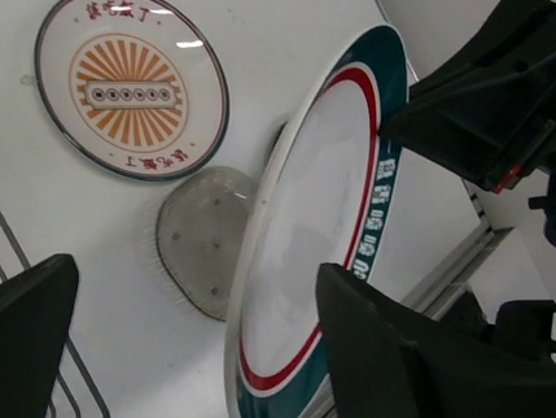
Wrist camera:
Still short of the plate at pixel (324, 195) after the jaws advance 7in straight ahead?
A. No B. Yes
A
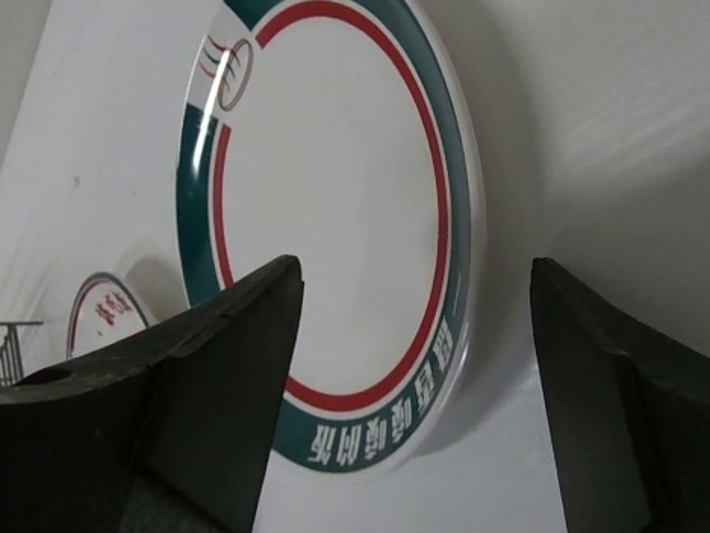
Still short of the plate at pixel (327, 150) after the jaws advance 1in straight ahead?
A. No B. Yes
B
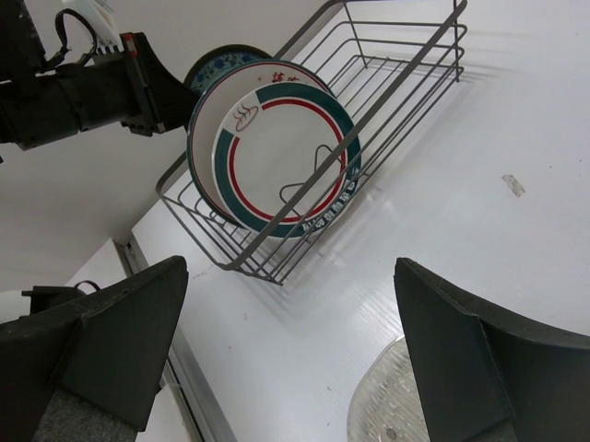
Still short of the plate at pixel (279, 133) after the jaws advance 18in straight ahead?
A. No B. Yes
A
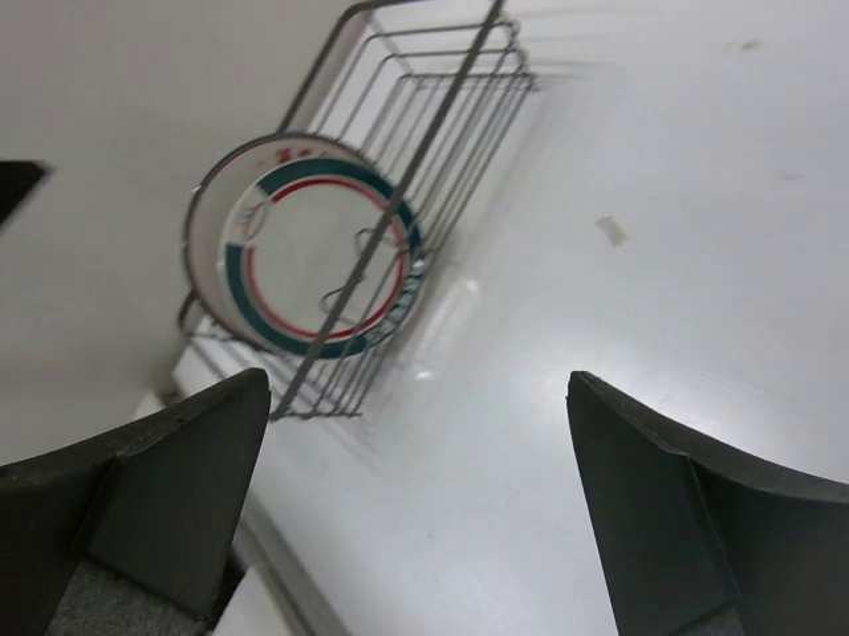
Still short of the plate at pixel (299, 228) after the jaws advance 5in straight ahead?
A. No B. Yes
B
